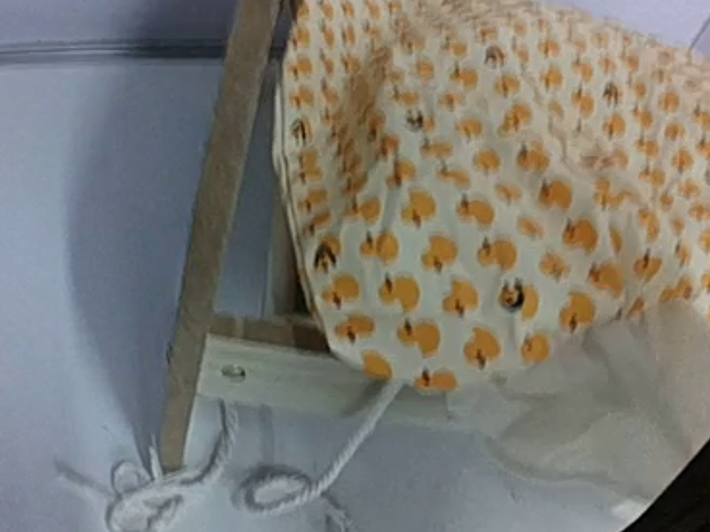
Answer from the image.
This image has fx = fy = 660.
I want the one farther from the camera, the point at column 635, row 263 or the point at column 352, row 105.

The point at column 352, row 105.

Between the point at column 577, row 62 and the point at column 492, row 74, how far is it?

6 cm.

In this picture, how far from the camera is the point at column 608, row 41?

37 cm.

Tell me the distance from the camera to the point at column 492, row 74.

33 cm.

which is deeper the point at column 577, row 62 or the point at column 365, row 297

The point at column 577, row 62.

